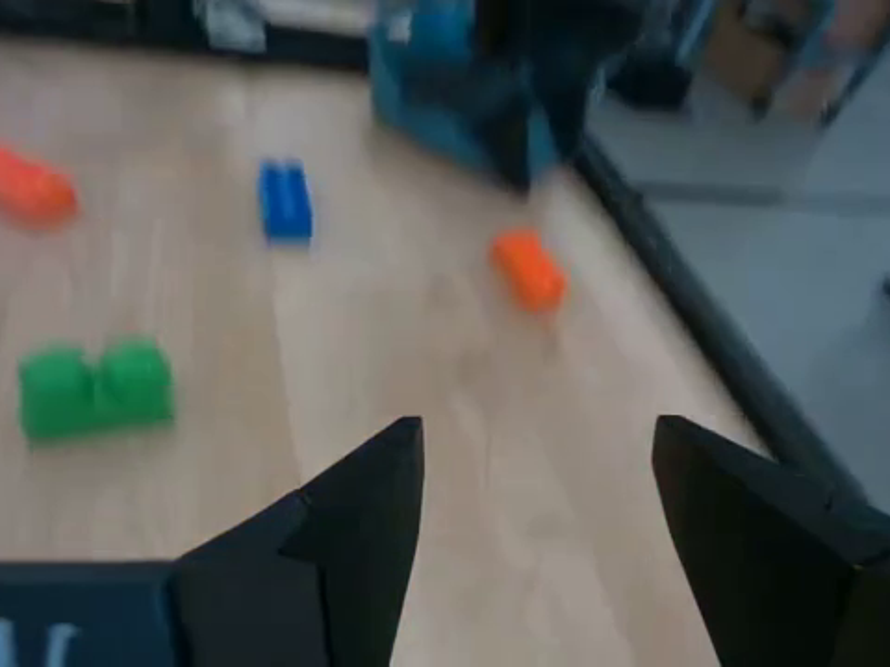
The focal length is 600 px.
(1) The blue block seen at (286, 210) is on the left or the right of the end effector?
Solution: left
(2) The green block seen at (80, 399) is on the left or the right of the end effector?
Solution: left
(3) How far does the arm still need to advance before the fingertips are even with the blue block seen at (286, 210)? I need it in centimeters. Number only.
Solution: 31.6
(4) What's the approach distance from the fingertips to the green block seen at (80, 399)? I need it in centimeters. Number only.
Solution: 15.2
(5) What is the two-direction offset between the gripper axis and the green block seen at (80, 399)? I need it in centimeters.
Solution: left by 19.7, then down by 6.8
